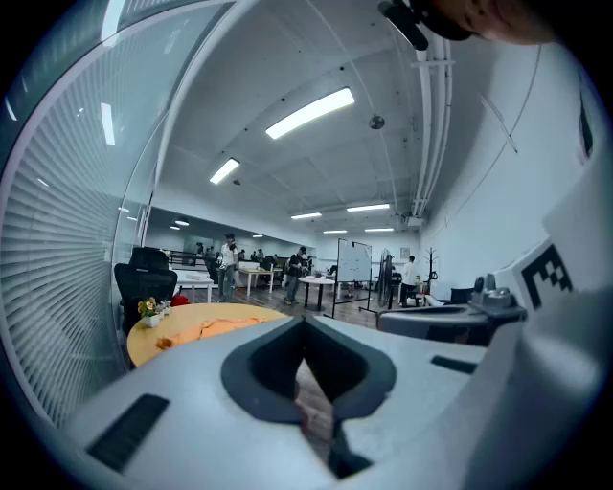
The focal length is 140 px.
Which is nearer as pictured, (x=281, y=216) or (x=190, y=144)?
(x=190, y=144)

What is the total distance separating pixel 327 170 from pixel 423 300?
3784 mm

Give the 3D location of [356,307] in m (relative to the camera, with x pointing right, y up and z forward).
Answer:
(1.442, -1.723, 3.626)

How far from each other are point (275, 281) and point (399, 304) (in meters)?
4.494

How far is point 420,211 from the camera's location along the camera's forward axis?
3274 millimetres

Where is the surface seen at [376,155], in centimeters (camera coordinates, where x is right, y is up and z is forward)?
(166.8, 204.9, 278.6)

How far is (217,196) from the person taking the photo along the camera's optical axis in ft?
12.990

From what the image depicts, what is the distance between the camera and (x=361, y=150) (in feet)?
9.018

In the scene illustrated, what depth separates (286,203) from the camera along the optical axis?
18.708 ft

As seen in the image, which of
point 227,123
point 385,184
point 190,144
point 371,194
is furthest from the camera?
point 371,194

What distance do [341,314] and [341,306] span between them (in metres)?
0.620

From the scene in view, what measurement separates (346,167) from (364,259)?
2.388 metres

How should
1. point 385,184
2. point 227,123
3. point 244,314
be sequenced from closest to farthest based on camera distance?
1. point 244,314
2. point 227,123
3. point 385,184

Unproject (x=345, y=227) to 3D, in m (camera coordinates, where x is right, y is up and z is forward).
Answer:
(1.719, 0.730, 5.841)

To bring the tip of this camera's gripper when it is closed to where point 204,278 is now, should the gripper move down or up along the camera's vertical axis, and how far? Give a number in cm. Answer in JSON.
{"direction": "down", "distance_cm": 46.4}

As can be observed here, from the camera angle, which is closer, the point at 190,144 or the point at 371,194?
the point at 190,144

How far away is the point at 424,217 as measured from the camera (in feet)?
12.966

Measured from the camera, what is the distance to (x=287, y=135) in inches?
101.14

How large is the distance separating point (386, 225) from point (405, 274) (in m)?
2.340

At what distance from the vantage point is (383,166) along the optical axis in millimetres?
3050

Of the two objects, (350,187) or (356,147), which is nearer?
(356,147)

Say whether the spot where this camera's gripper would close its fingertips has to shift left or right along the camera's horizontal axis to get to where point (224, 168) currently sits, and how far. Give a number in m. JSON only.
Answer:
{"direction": "left", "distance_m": 1.590}

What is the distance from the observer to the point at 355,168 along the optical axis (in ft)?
11.043

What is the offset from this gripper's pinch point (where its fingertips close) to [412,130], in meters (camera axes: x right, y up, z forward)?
(1.936, 2.108, 1.701)

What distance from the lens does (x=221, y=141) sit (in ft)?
8.009

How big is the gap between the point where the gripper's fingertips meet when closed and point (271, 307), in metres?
3.525

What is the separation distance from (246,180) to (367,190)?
152.93 inches
